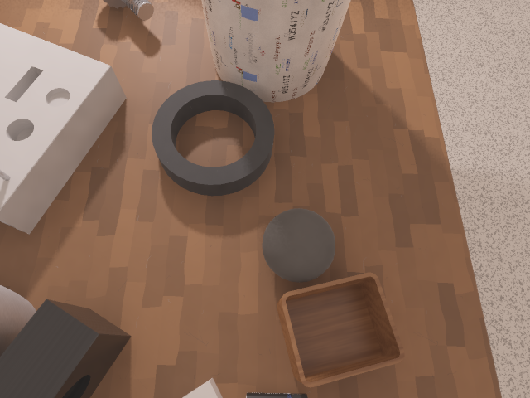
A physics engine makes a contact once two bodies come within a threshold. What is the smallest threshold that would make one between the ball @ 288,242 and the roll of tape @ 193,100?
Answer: 5 cm
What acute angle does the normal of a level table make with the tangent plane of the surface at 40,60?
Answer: 90°
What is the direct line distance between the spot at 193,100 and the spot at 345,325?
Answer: 24 cm
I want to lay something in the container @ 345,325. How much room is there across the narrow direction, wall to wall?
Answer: 6 cm
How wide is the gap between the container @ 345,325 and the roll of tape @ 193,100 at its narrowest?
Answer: 10 cm
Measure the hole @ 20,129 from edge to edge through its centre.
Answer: 2 cm
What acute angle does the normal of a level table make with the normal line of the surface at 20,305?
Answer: 84°
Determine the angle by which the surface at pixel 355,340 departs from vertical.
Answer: 90°
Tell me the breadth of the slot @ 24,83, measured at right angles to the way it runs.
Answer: 1 cm
